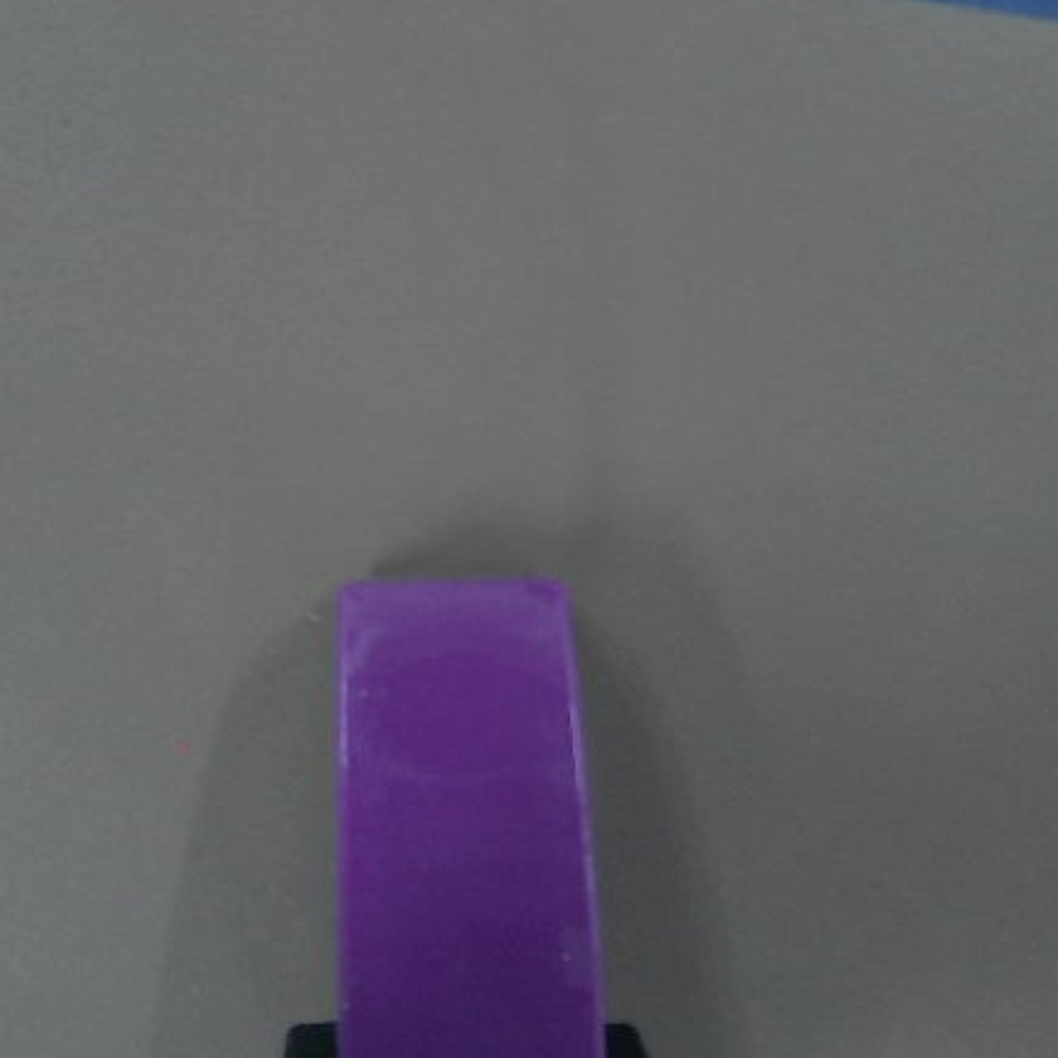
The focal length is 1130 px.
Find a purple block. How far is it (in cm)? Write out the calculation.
Pixel: (467, 857)
Edges: (342, 820), (587, 818)
Apparent span = sqrt((587 - 342)^2 + (820 - 818)^2) = 245 px
Physical span ≈ 3.0 cm
Depth = focal length * physical span / apparent span = 1130 * 3.0 / 245 = 13.8 cm
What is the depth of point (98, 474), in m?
0.178
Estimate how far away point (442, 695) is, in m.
0.145
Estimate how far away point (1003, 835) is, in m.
0.167
